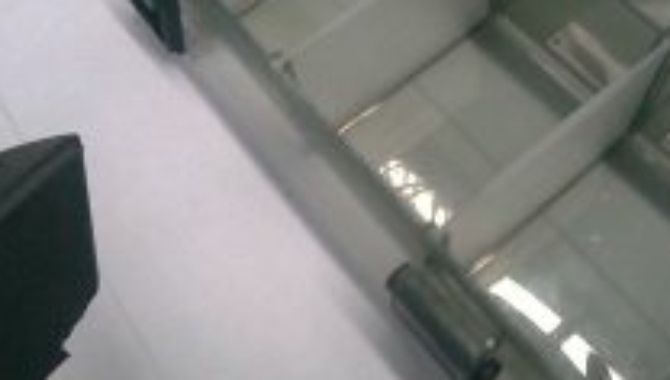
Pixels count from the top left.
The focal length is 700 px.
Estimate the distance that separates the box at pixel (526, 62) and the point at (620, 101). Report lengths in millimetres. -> 45
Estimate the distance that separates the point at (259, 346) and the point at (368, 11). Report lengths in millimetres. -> 80
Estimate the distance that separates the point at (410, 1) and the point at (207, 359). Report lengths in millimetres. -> 94
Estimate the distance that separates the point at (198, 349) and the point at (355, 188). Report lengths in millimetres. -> 57
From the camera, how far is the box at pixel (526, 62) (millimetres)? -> 179
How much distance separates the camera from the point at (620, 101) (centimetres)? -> 13.8
